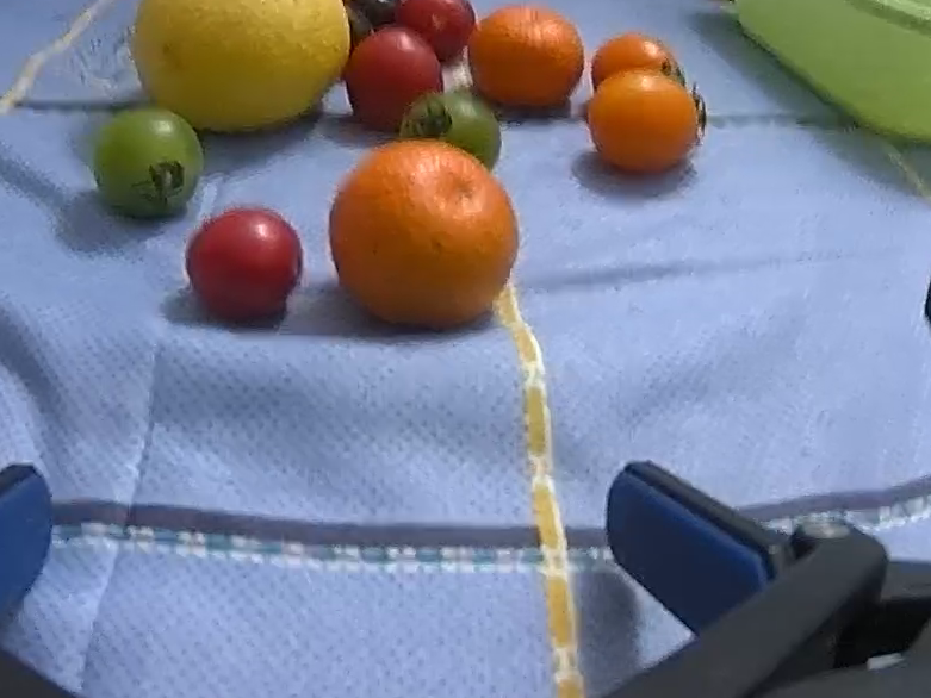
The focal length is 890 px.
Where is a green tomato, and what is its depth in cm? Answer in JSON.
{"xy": [143, 155], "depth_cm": 22.3}
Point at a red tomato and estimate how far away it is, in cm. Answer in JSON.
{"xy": [243, 257], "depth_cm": 19.4}
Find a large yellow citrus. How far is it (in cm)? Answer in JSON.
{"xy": [243, 31], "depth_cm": 24.6}
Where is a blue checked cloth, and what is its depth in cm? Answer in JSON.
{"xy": [296, 521], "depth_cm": 15.8}
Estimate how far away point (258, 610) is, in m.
0.143
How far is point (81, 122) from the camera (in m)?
0.280
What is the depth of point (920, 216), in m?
0.243
